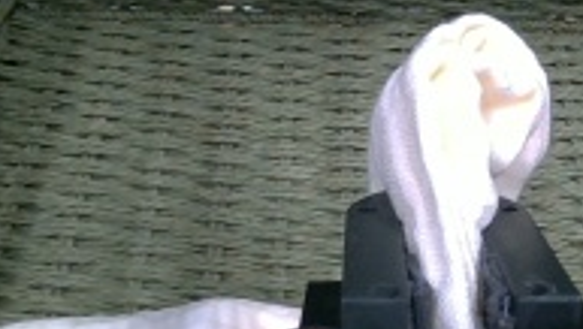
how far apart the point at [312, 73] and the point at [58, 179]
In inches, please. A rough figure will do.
5 inches
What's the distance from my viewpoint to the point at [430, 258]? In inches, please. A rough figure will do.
3 inches
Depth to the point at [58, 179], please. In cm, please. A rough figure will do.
28 centimetres
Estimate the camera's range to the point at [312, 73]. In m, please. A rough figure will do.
0.31 metres
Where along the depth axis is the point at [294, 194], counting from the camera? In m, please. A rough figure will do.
0.27 metres
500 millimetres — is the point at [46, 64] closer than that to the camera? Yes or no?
yes
